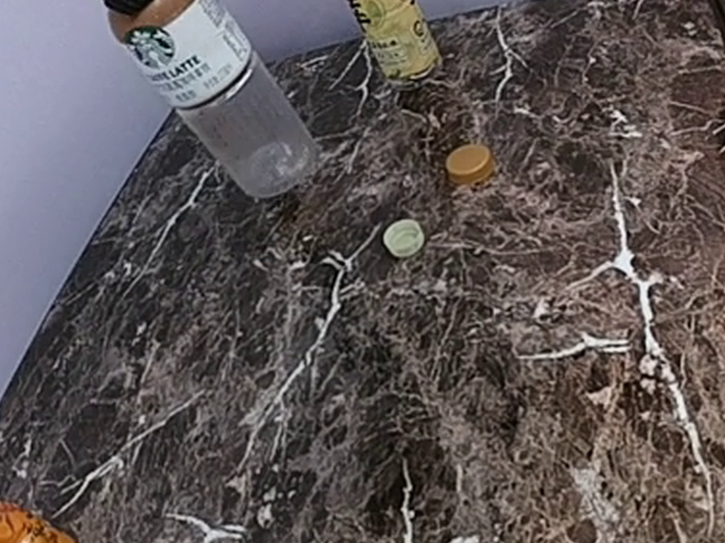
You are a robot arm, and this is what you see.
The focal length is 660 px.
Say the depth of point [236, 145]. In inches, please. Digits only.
13.9
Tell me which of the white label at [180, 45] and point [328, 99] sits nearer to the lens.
white label at [180, 45]
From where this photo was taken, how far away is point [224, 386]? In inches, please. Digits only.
19.6
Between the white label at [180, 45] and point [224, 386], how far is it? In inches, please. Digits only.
11.2
